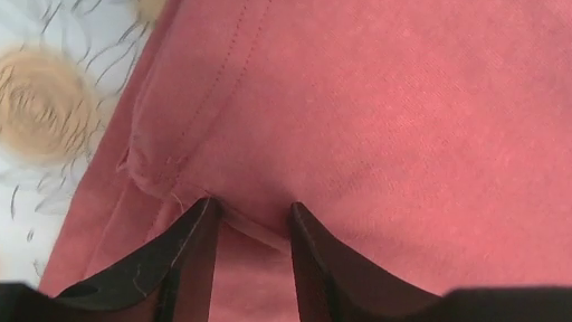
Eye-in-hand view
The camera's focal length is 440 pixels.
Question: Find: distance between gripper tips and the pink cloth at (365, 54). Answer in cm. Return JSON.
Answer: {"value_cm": 6.3}

